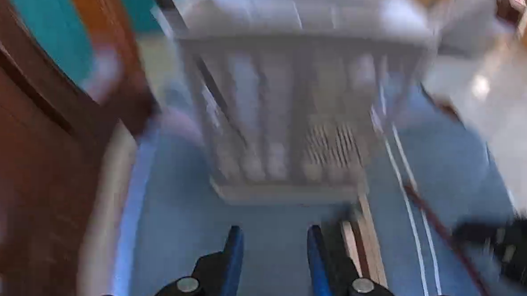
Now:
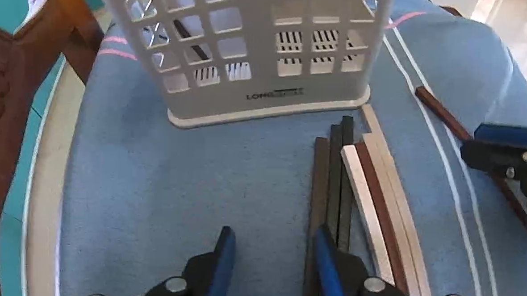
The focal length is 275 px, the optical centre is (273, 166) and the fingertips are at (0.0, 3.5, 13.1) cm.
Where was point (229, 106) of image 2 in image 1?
[262, 185]
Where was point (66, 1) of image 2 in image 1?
[128, 61]
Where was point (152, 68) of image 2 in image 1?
[214, 153]
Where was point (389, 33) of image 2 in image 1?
[389, 132]
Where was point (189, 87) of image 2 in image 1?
[236, 169]
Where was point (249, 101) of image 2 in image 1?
[278, 185]
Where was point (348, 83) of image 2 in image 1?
[351, 178]
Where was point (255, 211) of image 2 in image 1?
[274, 264]
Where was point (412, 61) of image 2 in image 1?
[404, 158]
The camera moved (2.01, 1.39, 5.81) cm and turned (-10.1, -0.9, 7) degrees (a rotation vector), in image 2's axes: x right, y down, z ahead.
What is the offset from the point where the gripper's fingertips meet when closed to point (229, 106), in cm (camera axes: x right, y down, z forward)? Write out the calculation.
Match in image 1: (262, 185)
Lens distortion: small
With the camera's turn undone = (262, 185) rotated by (10.1, 0.9, -7) degrees = (266, 137)
Disparity in x = 266 - 229 = 37 px
Pixels from centre = 266 - 273 = -7 px
Depth = (focal length * move right - pixels from centre * move ahead) / disparity = (275 * 2.01 - (-7) * 5.81) / 37 = (552.75 - (-40.67)) / 37 = 593.42 / 37 = 16.0 cm
Right of the camera = (x - centre x) * depth / focal length = (229 - 273) * 16.0 / 275 = -2.6 cm
Down from the camera = (y - centre y) * depth / focal length = (106 - 166) * 16.0 / 275 = -3.5 cm
From the fingertips = (right, down, depth) - fingertips = (-2.6, -3.5, 16.0) - (0.0, 3.5, 13.1) = (-2.6, -7.0, 2.9) cm
Is that point where the fingertips would close? no
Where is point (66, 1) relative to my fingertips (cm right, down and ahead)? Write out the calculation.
Match in image 1: (128, 61)
Lens distortion: too large to triangulate
Depth by eye: about 13.5 cm
Right of the camera: about -15.9 cm
Down from the camera: about -12.6 cm
From the fingertips = (right, down, depth) - fingertips = (-15.9, -12.6, 13.5) - (0.0, 3.5, 13.1) = (-15.9, -16.1, 0.4) cm
Is that point where the fingertips would close? no
